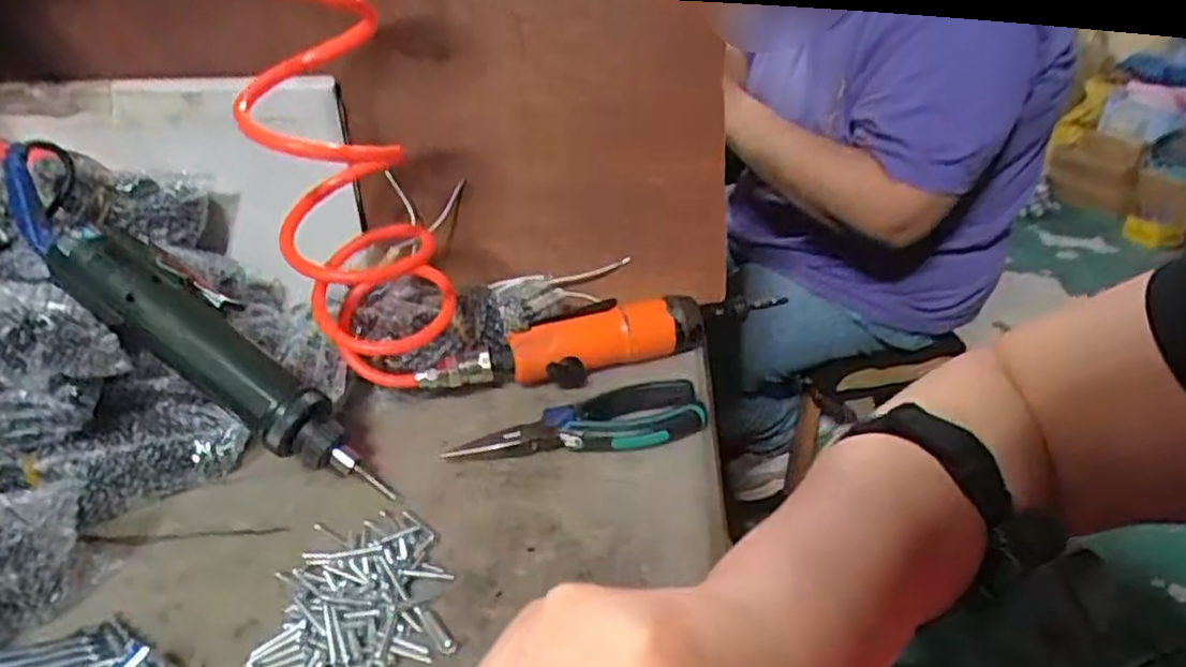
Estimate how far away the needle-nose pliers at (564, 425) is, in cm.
45.1
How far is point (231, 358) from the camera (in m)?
0.410
